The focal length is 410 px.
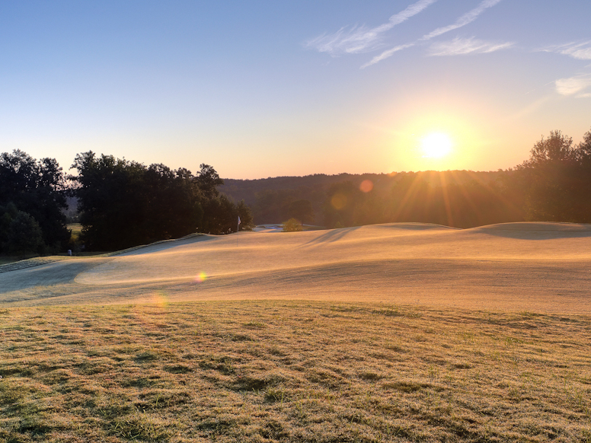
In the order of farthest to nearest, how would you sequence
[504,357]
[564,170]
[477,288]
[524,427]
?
1. [564,170]
2. [477,288]
3. [504,357]
4. [524,427]

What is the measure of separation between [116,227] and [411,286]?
43.6 meters

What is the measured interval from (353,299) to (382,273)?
3.71 metres

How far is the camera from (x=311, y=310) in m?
8.51

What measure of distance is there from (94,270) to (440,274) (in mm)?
15130

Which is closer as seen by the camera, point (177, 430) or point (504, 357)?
point (177, 430)

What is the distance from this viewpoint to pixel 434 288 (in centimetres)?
1130

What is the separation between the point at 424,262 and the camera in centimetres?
1430

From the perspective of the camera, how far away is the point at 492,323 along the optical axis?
764cm

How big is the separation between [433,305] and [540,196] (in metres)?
38.4

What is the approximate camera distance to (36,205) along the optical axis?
50.5 m

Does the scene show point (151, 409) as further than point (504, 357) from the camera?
No

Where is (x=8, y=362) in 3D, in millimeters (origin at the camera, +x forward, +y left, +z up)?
(5600, 3693, -1827)

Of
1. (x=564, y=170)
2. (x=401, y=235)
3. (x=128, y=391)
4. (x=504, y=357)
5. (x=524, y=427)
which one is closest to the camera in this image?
(x=524, y=427)

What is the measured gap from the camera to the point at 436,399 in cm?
439

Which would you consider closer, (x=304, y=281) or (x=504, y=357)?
(x=504, y=357)

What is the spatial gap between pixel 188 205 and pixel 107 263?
28365 mm

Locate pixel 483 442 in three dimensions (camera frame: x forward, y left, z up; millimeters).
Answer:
(3560, -1653, -1941)

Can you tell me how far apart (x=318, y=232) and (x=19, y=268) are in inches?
673

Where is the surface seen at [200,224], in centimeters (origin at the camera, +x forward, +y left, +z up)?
(5100, 1142, -32)

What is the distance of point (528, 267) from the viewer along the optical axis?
12683 millimetres

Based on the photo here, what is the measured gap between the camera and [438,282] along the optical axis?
39.3 feet

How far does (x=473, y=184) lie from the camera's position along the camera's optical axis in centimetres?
5762
